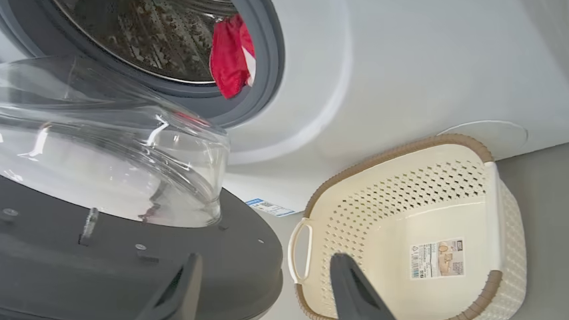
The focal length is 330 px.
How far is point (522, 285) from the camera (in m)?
0.34
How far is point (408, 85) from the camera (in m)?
0.32
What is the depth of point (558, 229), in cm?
36.2
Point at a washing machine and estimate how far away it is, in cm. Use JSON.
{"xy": [430, 69], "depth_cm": 29.7}
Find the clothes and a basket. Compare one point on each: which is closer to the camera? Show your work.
Clothes: at (232, 57), depth ≈ 44.7 cm
Basket: at (506, 249), depth ≈ 27.7 cm
Depths: 27.7 < 44.7
Answer: basket
